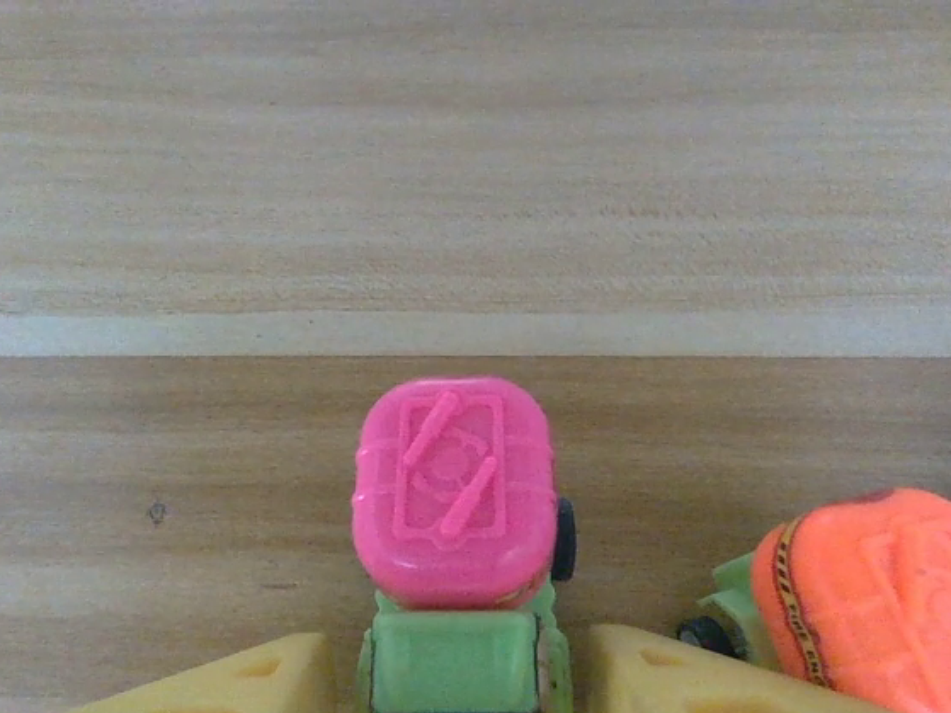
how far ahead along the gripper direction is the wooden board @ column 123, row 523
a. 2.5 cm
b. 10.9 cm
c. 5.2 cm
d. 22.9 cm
a
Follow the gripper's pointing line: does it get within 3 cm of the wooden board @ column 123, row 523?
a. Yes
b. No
b
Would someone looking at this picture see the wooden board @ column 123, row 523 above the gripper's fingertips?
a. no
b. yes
b
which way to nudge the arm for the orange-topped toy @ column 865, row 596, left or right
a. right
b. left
a
